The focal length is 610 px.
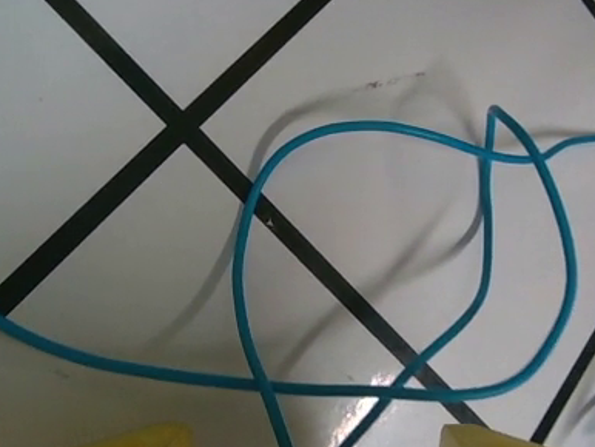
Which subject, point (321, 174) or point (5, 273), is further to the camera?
point (321, 174)

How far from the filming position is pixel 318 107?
11.7 cm

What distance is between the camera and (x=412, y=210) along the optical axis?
0.405 feet

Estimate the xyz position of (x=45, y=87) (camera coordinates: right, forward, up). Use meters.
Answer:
(-0.040, 0.097, 0.022)

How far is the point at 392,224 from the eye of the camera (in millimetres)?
121

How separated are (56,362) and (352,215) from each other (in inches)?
2.29

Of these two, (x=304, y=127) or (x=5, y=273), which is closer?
(x=5, y=273)

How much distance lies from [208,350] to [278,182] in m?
0.03

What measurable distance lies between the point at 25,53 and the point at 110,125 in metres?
0.02

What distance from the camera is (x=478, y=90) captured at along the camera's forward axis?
0.13m

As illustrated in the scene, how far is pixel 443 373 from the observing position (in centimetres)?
12.3

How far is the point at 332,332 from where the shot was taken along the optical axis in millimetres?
114

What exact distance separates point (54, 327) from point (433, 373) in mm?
72

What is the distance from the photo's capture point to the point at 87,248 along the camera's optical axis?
98 mm

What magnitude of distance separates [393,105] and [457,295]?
4.1cm

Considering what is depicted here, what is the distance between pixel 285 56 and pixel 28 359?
0.07m

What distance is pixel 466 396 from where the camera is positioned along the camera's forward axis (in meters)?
0.12

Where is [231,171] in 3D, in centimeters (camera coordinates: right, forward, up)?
(-1.2, 10.9, 0.9)

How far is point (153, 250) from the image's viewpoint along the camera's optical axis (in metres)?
0.10

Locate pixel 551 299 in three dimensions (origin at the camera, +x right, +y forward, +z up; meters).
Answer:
(0.057, 0.137, -0.017)
